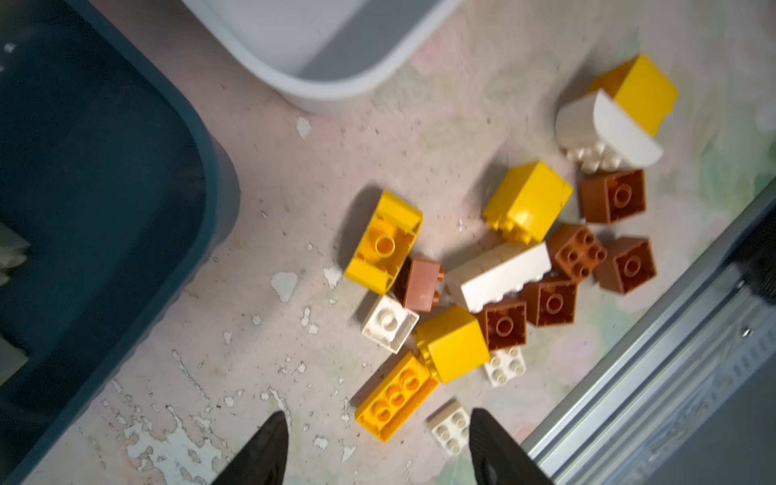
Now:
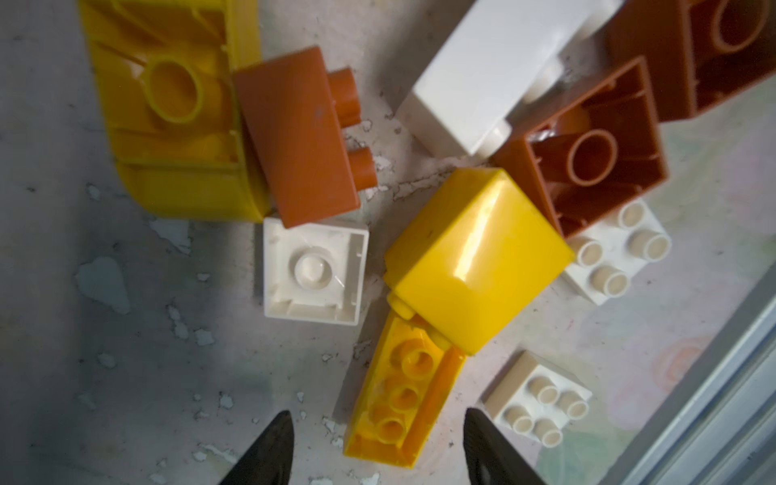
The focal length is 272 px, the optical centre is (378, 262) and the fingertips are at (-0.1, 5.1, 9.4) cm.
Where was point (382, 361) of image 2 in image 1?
[397, 375]
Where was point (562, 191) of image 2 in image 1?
[492, 332]
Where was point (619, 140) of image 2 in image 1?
[514, 324]
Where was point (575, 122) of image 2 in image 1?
[502, 311]
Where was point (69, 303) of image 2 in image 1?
[261, 285]
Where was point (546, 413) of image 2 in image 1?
[456, 436]
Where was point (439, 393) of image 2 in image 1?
[415, 402]
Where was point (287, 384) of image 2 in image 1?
[337, 371]
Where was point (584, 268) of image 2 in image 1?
[492, 367]
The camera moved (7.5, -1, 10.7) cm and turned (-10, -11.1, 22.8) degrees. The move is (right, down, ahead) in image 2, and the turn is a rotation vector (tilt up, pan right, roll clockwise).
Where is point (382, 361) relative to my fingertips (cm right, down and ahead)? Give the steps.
Match in image 1: (397, 375)
Lens distortion: small
Corrected for the turn = (397, 375) rotated by (10, 11.1, -22.8) degrees = (481, 301)
Shift in x = 481 - 382 = 99 px
Pixels from centre = 481 - 378 = 103 px
Depth = (focal length * move right - pixels from centre * move ahead) / shift = (272 * 7.5 - 103 * 10.7) / 99 = (2040 - 1102.1) / 99 = 937.9 / 99 = 9.5 cm
Right of the camera ≈ 0.1 cm
Down from the camera ≈ 3.2 cm
From the fingertips = (right, down, depth) - fingertips = (0.1, 3.2, 9.5) - (-0.1, 5.1, 9.4) = (0.2, -1.9, 0.1) cm
Is that point where the fingertips would close? maybe
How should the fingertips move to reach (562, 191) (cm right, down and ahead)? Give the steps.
Match in image 1: (492, 332)
Lens distortion: small, but non-square pixels can throw off triangulation
Depth by eye ≈ 8.7 cm
Right of the camera ≈ 5.9 cm
Down from the camera ≈ -2.1 cm
From the fingertips = (right, down, depth) - fingertips = (5.9, -2.1, 8.7) - (-0.1, 5.1, 9.4) = (6.0, -7.2, -0.7) cm
Is that point where the fingertips would close? no
